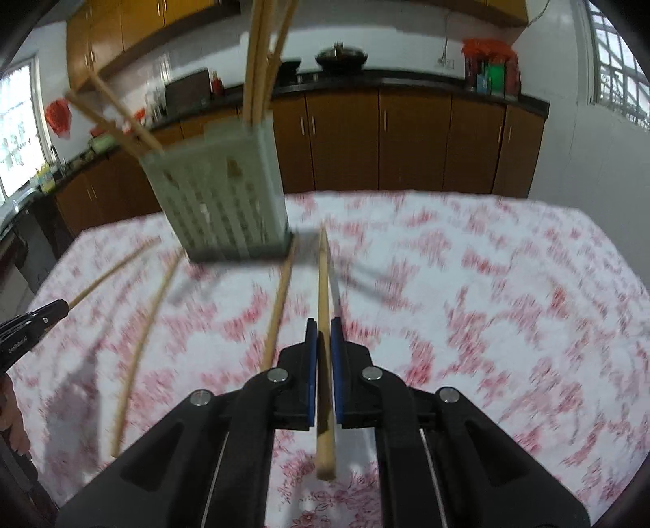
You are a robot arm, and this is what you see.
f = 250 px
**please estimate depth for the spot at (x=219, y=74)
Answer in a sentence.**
From the look of it, the spot at (x=219, y=74) is 1.36 meters from the camera.

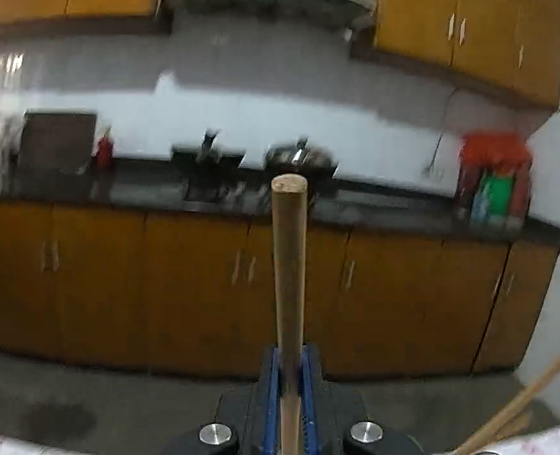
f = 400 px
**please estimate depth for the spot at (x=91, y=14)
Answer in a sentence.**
From the look of it, the spot at (x=91, y=14) is 1.34 meters from the camera.

